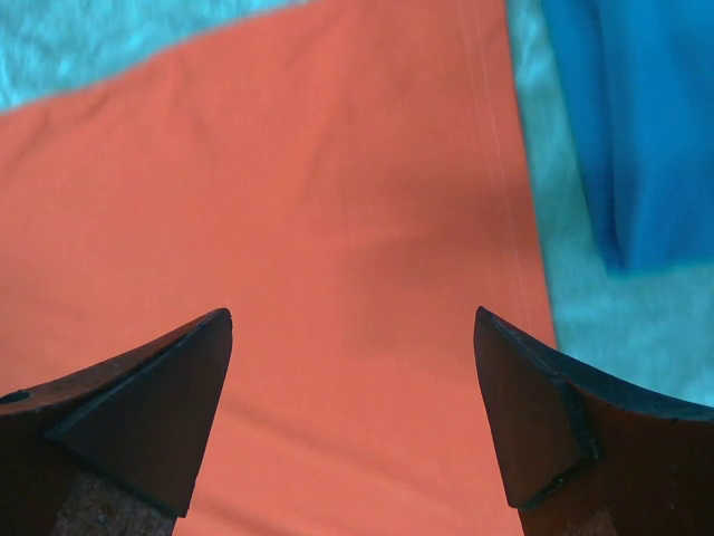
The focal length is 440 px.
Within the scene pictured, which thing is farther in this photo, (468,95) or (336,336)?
(336,336)

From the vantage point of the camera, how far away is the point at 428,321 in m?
0.22

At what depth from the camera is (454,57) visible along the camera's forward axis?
7.30 inches

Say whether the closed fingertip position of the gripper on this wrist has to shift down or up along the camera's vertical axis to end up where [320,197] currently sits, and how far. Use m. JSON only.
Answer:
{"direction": "up", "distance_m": 0.051}

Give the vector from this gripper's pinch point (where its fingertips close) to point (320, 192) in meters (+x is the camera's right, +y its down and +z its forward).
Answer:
(-0.017, -0.053, 0.062)

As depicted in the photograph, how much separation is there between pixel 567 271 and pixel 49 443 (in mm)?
199

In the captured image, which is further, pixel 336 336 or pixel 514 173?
pixel 336 336

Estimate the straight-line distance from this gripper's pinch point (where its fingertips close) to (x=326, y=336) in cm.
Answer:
8.6

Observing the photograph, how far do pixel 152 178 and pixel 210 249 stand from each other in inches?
1.81

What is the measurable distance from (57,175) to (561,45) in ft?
0.83

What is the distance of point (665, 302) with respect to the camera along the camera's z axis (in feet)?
0.66

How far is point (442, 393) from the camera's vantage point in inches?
9.07

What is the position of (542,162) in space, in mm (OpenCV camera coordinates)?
(78, -45, 192)

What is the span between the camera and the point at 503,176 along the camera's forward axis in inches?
7.71

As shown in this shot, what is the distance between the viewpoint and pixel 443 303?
21.7 centimetres

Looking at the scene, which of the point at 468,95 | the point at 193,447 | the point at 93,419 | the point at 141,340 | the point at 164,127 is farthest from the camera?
the point at 141,340

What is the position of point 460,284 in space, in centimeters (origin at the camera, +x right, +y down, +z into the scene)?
(4.5, 0.9, 21.2)

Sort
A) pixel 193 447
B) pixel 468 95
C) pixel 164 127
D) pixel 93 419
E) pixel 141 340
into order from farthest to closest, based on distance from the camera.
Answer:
pixel 141 340 → pixel 164 127 → pixel 468 95 → pixel 193 447 → pixel 93 419

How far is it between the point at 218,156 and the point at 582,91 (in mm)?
165

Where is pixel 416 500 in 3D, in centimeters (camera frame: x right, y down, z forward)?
(2.9, 13.6, 25.2)

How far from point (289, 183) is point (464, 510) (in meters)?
0.21

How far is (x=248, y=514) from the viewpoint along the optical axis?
10.83 inches

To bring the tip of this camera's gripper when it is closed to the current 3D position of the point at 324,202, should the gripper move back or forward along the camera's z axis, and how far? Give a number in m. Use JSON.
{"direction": "forward", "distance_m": 0.063}

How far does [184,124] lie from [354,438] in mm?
188

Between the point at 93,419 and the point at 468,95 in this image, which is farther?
the point at 468,95

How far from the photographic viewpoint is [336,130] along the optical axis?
20.2cm

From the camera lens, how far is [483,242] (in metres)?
0.20
